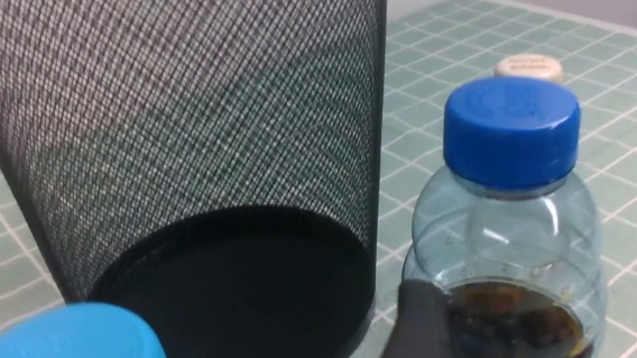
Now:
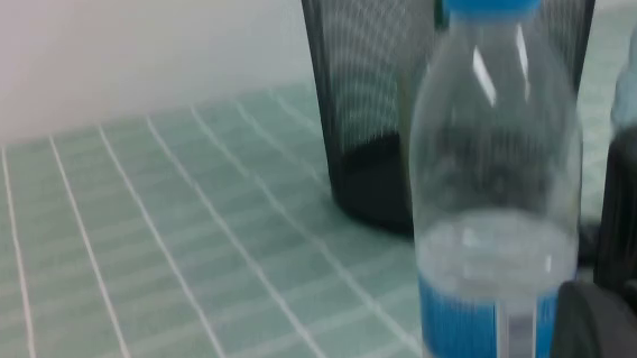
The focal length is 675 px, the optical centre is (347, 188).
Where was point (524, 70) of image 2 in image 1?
out of view
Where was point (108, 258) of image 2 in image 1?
out of view
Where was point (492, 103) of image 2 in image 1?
out of view
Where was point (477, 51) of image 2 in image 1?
out of view
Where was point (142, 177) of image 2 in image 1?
out of view
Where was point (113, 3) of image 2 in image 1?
out of view
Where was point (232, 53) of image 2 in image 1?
out of view
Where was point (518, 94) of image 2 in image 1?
out of view
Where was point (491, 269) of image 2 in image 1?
out of view
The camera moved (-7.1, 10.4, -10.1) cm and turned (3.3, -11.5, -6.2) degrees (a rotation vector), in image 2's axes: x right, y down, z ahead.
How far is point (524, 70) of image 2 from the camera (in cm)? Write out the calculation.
Match in image 1: out of view, so can't triangulate
Depth ≈ 22.9 cm
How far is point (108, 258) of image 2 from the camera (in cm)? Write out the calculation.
Match in image 1: out of view, so can't triangulate
Depth ≈ 49.9 cm
